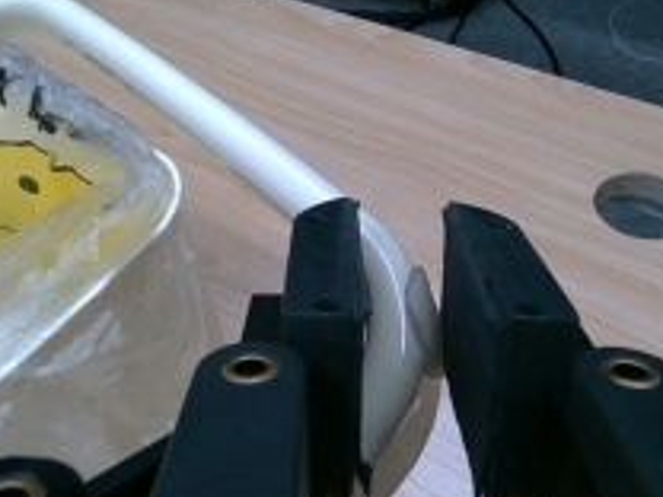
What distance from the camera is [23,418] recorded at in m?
0.17

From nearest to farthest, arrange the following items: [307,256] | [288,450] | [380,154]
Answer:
1. [288,450]
2. [307,256]
3. [380,154]

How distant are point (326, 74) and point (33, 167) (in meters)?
0.27

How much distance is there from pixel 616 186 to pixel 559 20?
1.40 meters

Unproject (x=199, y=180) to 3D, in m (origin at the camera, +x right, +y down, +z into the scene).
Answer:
(-0.079, -0.042, 0.418)

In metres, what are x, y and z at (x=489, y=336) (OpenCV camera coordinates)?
(0.017, 0.010, 0.077)

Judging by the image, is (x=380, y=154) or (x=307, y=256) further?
(x=380, y=154)

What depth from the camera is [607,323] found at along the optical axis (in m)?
0.32

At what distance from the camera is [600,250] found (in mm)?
347

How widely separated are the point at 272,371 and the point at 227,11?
533 mm

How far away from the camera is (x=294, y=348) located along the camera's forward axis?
0.07 metres

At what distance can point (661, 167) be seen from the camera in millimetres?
380

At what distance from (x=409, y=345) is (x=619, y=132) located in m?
0.36

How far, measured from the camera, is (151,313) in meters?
0.20

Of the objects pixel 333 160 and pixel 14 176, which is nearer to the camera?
pixel 14 176

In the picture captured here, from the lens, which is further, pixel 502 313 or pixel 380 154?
pixel 380 154

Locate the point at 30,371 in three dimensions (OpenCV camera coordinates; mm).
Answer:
(-71, 29, 165)

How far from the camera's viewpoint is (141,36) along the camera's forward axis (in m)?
0.54

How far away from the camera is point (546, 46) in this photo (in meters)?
1.56

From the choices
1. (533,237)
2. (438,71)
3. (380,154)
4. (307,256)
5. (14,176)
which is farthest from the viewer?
(438,71)

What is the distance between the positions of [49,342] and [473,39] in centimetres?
158.5

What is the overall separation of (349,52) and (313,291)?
441 mm

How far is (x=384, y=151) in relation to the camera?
41.7cm
